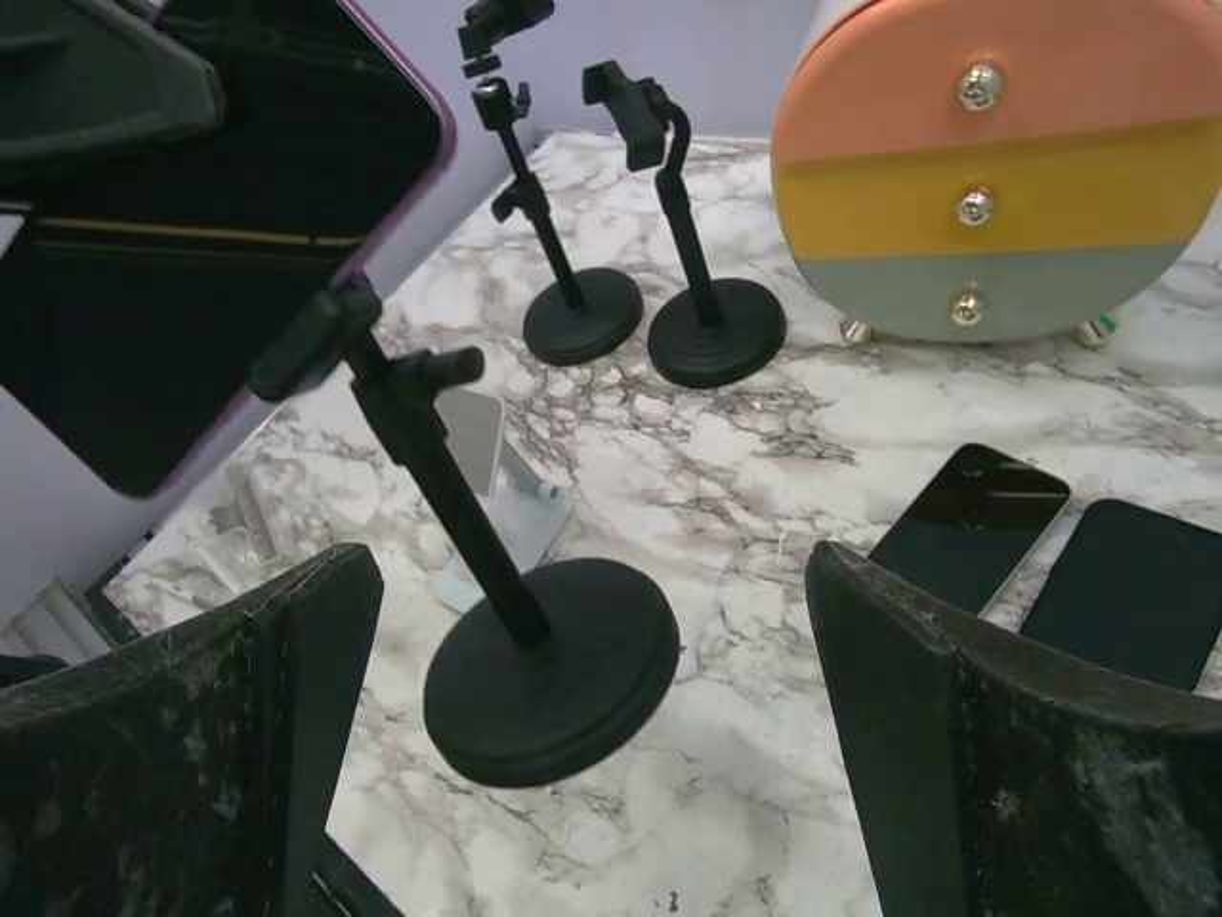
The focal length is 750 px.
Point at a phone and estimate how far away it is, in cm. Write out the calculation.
Pixel: (965, 535)
Edge pixels: (925, 487), (1021, 563)
Span in the image = sqrt((1021 - 925)**2 + (563 - 487)**2) = 122 px
Physical span ~ 7.0 cm
Distance from the camera = focal length * physical span / span in the image = 750 * 7.0 / 122 = 43.0 cm
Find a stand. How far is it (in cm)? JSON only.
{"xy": [718, 333], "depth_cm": 59.0}
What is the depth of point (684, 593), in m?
0.482
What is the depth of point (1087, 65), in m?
0.339
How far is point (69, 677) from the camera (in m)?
0.083
